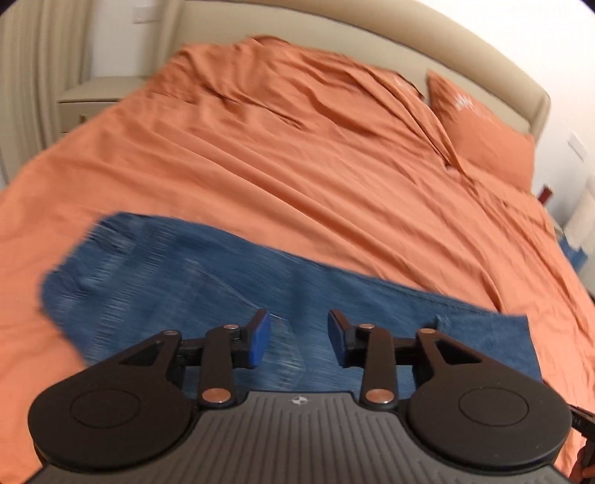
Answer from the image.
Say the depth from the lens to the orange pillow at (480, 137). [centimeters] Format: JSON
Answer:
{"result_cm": 88.2}
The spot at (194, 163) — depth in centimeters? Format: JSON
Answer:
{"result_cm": 39.7}
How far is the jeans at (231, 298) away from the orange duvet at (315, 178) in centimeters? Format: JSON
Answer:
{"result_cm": 30.7}
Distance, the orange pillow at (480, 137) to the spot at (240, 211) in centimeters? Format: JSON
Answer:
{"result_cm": 104.2}
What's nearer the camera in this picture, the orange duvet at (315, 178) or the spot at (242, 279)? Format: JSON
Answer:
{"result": "spot at (242, 279)"}
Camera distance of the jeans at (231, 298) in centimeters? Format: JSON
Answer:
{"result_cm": 27.7}
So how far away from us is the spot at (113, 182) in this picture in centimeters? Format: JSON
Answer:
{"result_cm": 34.3}
